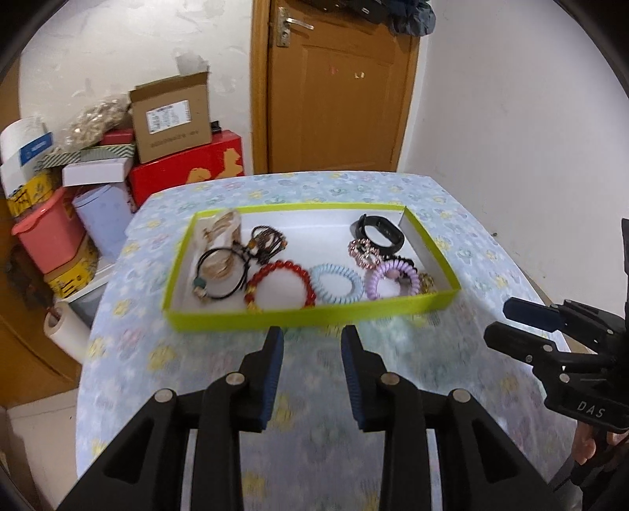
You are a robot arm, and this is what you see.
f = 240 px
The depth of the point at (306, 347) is 19.5 centimetres.
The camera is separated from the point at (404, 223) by 30.9 centimetres.
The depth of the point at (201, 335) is 19.5 centimetres.
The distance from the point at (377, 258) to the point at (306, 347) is 12.5 centimetres.
